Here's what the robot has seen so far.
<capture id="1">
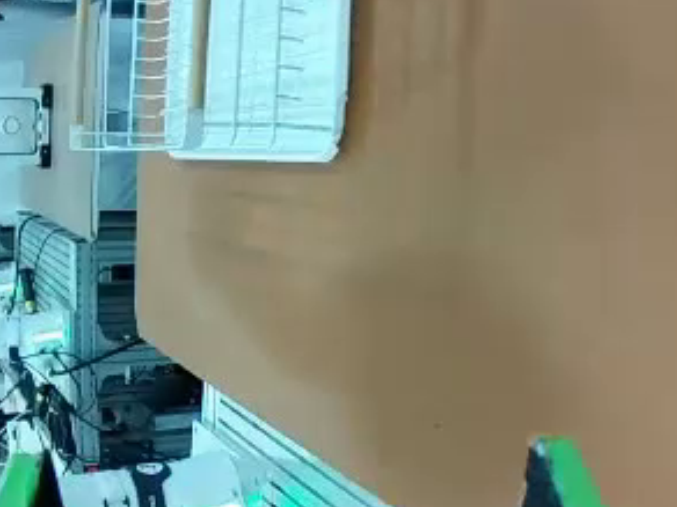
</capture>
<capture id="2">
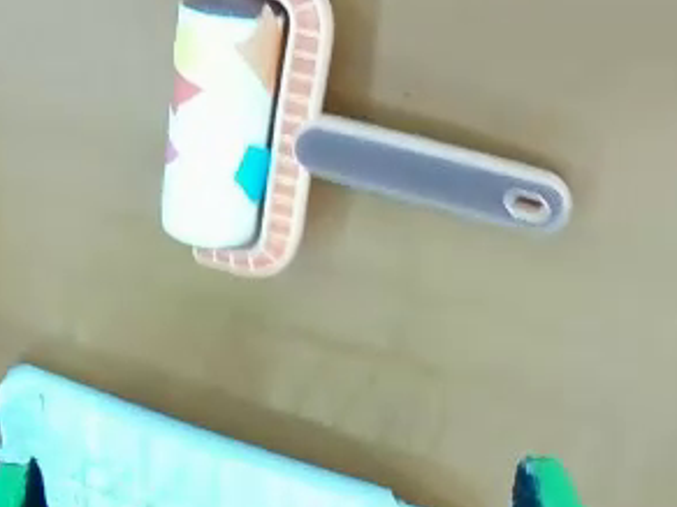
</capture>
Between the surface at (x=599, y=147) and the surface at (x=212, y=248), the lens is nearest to the surface at (x=599, y=147).
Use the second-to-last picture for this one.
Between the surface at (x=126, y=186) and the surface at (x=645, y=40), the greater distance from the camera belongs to the surface at (x=126, y=186).
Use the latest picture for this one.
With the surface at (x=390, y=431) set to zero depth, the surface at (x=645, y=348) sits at -2.6 inches.
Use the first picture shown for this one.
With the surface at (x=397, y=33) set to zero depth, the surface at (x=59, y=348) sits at 57.3 inches.
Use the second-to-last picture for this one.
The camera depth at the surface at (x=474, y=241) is 22.2 inches.
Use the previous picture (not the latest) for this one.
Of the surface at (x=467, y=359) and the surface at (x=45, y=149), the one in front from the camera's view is the surface at (x=467, y=359).
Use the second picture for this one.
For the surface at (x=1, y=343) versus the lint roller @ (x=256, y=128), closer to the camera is the lint roller @ (x=256, y=128).
